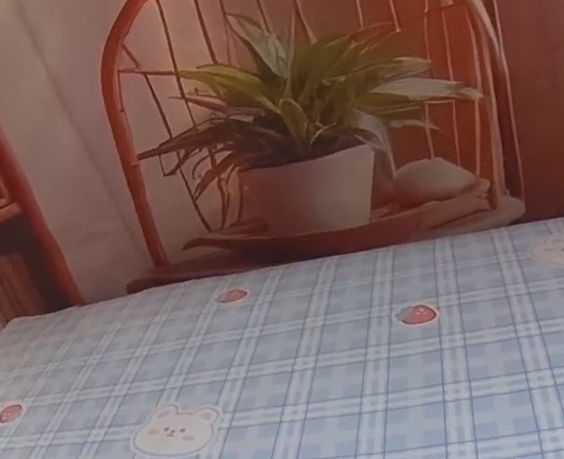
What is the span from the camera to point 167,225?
69.1cm

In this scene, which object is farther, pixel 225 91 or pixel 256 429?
pixel 225 91

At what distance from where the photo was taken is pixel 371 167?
626mm

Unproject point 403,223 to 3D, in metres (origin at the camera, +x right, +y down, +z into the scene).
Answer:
(0.128, -0.009, 0.645)

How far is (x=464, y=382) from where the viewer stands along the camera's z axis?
34.9 cm

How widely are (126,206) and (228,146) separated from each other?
0.144 m

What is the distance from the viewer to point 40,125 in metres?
0.651

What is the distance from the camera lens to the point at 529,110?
581 millimetres

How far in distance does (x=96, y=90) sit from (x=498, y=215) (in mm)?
450

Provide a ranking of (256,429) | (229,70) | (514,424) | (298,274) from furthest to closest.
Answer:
(229,70)
(298,274)
(256,429)
(514,424)

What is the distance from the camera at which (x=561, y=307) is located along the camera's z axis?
0.384 metres

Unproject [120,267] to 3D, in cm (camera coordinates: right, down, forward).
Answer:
(-19.6, 4.1, 72.4)

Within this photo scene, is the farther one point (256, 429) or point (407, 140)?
point (407, 140)

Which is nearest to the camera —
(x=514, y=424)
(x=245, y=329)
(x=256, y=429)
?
(x=514, y=424)

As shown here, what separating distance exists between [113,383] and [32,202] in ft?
1.040

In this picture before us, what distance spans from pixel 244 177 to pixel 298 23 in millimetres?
174

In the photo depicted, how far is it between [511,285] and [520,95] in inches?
9.50

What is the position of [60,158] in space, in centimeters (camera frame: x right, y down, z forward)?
(-25.2, -8.9, 66.6)

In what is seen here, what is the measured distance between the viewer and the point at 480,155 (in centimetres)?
61.1

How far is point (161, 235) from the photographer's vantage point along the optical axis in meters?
0.701

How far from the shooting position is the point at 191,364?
1.516ft

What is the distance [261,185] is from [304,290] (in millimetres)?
170

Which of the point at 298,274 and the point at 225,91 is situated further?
the point at 225,91
